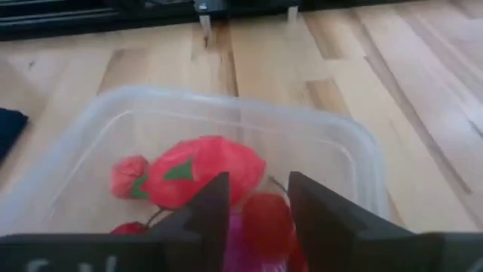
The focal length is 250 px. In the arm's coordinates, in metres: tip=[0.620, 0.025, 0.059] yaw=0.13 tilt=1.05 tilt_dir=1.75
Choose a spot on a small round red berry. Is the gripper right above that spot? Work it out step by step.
Small round red berry: pixel (264, 215)
Going straight down, the gripper lands at: (263, 189)
Offset right in the image ≈ -0.001 m
Offset up in the image ≈ -0.013 m
Image right, in the arm's axes = (cos(yaw), sin(yaw)) = (cos(0.13), sin(0.13)) = (0.992, 0.130)
Image up, in the arm's axes = (-sin(yaw), cos(yaw)) = (-0.130, 0.992)
Move = offset right × image right + offset up × image up = -0.001 × (0.992, 0.130) + (-0.013) × (-0.130, 0.992) = (0.001, -0.013) m
New position = tip + move = (0.620, 0.025) + (0.001, -0.013) = (0.621, 0.012) m
Length of the move = √(0.001² + (-0.013)²) = 0.013 m
Lined up (within 0.02 m)? 0.013 < 0.02, so yes
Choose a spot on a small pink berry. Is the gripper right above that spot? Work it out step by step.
Small pink berry: pixel (129, 177)
Going straight down, the gripper lands at: (263, 189)
Offset right in the image ≈ -0.085 m
Offset up in the image ≈ 0.024 m
Image right, in the arm's axes = (cos(yaw), sin(yaw)) = (cos(0.13), sin(0.13)) = (0.992, 0.130)
Image up, in the arm's axes = (-sin(yaw), cos(yaw)) = (-0.130, 0.992)
Move = offset right × image right + offset up × image up = -0.085 × (0.992, 0.130) + 0.024 × (-0.130, 0.992) = (-0.087, 0.013) m
New position = tip + move = (0.620, 0.025) + (-0.087, 0.013) = (0.533, 0.038) m
Length of the move = √((-0.087)² + 0.013²) = 0.088 m
Lined up (within 0.02 m)? 0.088 ≥ 0.02, so no
